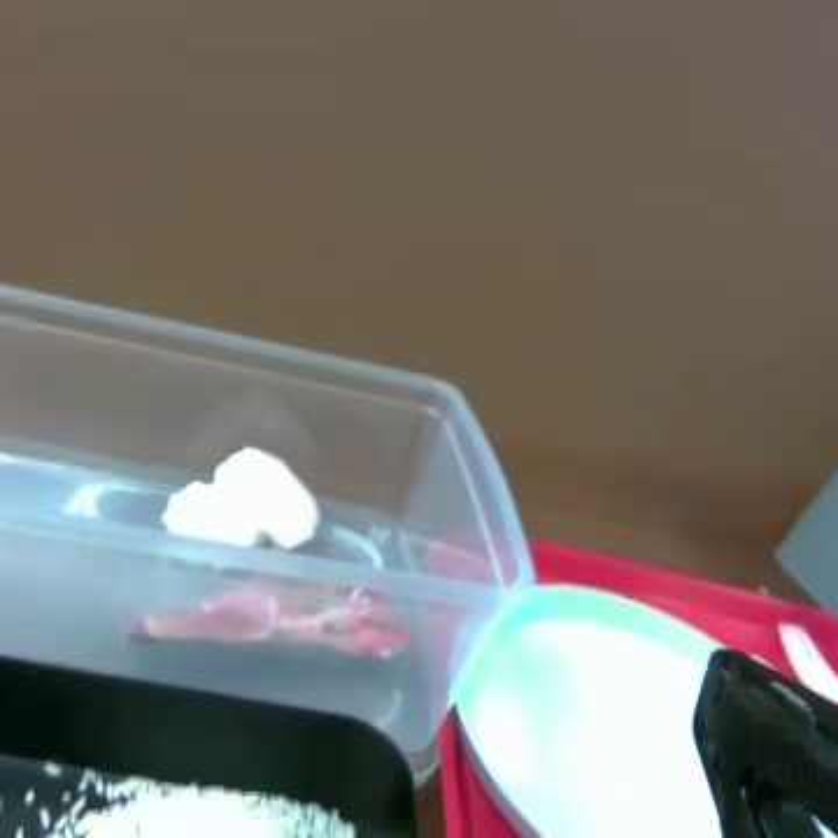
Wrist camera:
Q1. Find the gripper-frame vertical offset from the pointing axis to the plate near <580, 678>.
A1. 8.4 in down

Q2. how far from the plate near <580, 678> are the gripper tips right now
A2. 12.8 in

